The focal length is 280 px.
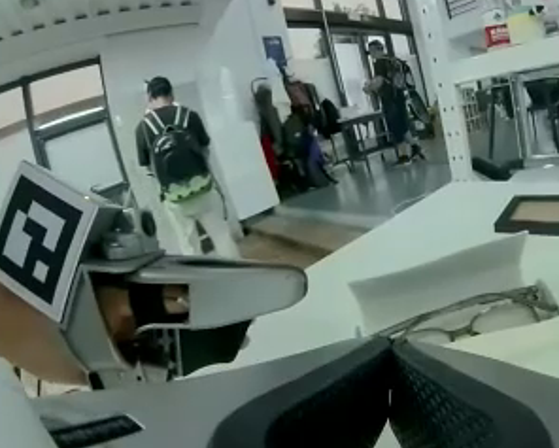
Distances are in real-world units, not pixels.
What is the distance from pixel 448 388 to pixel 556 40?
57.5 centimetres

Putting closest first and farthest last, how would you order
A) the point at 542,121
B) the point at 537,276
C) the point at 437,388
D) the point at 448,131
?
the point at 437,388 < the point at 537,276 < the point at 448,131 < the point at 542,121

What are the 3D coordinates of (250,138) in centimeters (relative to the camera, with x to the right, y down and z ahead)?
(-34.6, -91.1, 316.7)

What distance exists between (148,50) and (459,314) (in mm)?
3842

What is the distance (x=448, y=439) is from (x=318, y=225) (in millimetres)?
2411

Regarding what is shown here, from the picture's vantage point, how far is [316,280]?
0.38 meters

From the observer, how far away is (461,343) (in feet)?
0.52

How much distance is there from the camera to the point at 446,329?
18.6cm

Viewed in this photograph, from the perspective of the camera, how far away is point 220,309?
0.17 metres

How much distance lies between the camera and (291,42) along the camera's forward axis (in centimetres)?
375.7

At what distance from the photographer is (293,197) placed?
349.9 centimetres

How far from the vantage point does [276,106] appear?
326.3 centimetres

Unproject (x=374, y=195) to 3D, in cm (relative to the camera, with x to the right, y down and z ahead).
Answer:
(82.8, -24.7, 242.6)

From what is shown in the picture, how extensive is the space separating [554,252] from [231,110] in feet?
11.54

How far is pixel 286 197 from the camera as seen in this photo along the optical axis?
3616 mm

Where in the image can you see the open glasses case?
(456, 295)

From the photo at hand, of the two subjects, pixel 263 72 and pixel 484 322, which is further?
pixel 263 72

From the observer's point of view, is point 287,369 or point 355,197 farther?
point 355,197
